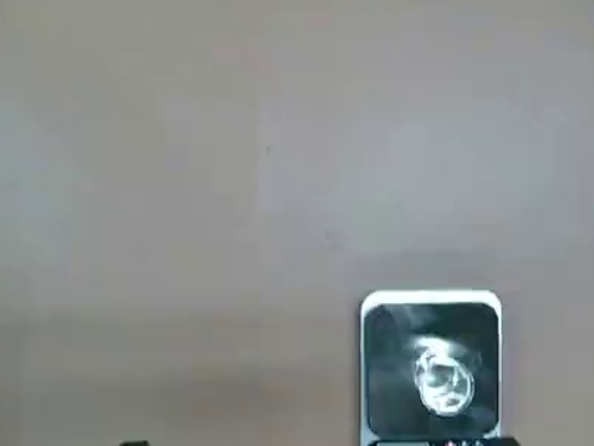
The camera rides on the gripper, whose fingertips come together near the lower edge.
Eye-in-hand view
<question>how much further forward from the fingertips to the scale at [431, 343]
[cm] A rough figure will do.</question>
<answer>42 cm.</answer>
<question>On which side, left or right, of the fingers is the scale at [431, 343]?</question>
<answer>Right.</answer>
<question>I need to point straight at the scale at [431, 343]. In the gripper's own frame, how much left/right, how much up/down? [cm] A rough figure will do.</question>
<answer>Right 8 cm, down 10 cm.</answer>
